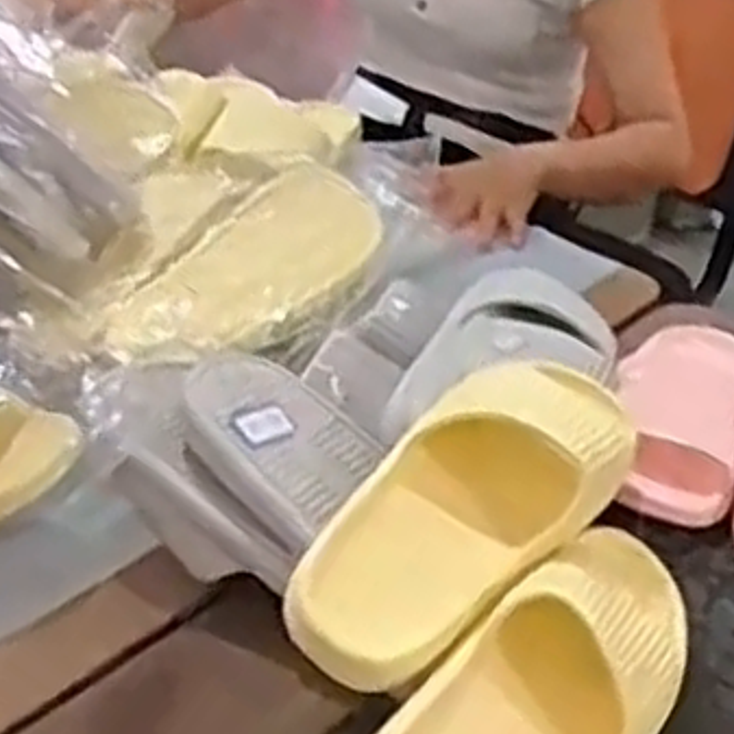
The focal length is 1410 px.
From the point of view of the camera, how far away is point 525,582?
70.5 centimetres

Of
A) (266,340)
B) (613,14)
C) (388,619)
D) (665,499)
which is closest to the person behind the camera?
(388,619)

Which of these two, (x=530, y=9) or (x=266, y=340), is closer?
(x=266, y=340)

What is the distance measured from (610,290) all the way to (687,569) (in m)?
0.35

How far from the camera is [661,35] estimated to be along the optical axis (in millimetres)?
1474

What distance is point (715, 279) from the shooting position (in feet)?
5.64

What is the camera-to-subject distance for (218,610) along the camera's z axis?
756 mm

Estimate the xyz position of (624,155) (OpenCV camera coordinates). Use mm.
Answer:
(255, -209, 1386)

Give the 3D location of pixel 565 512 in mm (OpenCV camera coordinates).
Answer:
(101, 74, 717)

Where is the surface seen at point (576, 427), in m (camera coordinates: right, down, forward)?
(0.111, 0.032, 0.747)

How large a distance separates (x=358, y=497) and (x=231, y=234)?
0.34 metres

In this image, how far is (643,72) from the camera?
4.949 ft

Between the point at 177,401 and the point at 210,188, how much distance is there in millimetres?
327

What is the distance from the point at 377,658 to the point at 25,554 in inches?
9.32

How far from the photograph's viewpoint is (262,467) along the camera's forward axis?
76.6cm

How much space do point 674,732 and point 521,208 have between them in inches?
26.50

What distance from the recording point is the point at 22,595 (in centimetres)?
81.9

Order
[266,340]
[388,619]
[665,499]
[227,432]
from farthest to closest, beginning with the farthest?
[266,340], [665,499], [227,432], [388,619]

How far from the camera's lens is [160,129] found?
1.18 meters

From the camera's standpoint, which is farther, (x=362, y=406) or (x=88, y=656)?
(x=362, y=406)

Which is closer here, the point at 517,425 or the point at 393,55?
the point at 517,425

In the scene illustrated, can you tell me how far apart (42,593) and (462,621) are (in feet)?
0.87

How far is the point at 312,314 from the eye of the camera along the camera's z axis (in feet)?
3.13
